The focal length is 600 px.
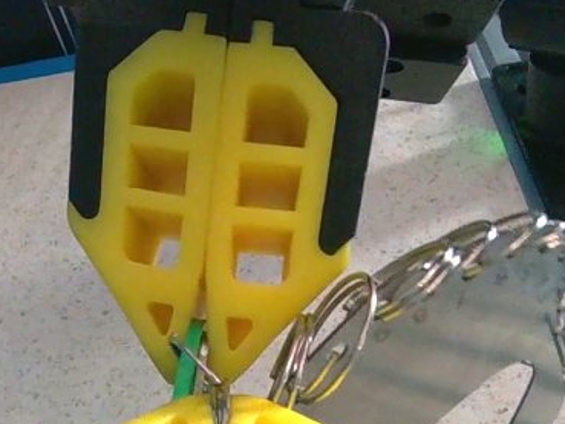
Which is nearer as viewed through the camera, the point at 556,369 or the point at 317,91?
the point at 317,91

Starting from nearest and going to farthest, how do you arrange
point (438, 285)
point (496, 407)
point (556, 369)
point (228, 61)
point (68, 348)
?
point (228, 61) < point (438, 285) < point (556, 369) < point (496, 407) < point (68, 348)

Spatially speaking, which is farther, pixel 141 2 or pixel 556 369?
pixel 556 369

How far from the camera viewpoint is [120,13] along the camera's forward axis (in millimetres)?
100

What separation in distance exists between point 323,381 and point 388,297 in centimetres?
2.0

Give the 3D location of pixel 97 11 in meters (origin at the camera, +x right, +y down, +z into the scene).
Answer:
(-0.032, -0.034, 0.099)

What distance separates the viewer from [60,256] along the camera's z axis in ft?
1.505

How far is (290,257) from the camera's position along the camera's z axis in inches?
4.07

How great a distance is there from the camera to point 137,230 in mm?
106

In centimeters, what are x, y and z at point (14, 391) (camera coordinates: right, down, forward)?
(-17.4, 11.6, 36.9)

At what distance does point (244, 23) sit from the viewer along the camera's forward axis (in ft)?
0.319

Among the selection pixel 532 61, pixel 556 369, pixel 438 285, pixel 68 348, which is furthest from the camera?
pixel 532 61

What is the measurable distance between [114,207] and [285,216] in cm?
3.0

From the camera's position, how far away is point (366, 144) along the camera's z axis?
100 mm

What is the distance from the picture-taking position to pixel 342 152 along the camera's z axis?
0.328ft

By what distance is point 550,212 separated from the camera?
1.329 ft

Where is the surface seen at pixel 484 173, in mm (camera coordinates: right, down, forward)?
(144, -28, 448)

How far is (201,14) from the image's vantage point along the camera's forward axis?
0.100 m

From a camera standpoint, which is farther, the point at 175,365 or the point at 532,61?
the point at 532,61

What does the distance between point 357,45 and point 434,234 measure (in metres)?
0.328

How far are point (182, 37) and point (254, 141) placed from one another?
22 millimetres

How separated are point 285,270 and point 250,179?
1.7cm

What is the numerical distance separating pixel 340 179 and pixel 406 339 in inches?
1.56
